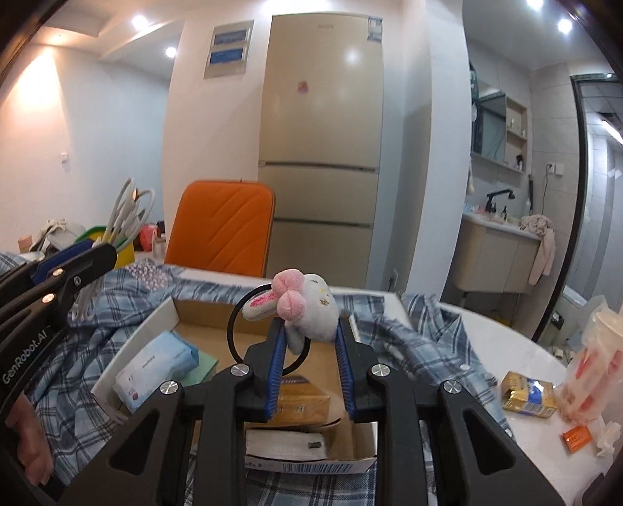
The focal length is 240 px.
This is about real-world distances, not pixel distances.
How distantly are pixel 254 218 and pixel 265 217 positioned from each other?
0.076 feet

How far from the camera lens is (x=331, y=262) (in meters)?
1.087

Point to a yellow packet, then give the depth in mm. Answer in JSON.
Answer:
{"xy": [300, 405], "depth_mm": 122}

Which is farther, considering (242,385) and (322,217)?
(322,217)

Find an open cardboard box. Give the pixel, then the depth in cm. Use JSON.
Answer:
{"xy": [194, 307], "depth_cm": 28.1}

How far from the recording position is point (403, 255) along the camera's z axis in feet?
4.200

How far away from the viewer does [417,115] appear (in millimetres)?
1040

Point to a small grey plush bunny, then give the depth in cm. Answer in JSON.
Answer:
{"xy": [315, 307], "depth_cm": 11.2}

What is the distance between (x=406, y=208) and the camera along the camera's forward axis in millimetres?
1271

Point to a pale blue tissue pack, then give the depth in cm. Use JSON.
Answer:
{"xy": [155, 362], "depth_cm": 14.8}

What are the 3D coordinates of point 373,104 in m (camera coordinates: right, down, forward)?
(0.261, -0.665, 0.822)

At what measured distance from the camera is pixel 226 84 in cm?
120.9

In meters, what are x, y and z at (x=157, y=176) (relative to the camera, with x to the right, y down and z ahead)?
(-2.112, -1.184, 2.641)

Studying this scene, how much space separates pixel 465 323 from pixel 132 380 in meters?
0.444

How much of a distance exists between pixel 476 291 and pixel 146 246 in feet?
10.480

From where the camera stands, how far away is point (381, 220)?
1.540 metres

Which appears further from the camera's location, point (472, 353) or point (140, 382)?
point (472, 353)

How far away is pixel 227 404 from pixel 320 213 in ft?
3.232

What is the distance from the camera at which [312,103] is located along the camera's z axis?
83.7cm

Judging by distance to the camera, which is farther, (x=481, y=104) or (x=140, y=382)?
(x=481, y=104)

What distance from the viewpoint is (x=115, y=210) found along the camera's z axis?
12.3 centimetres
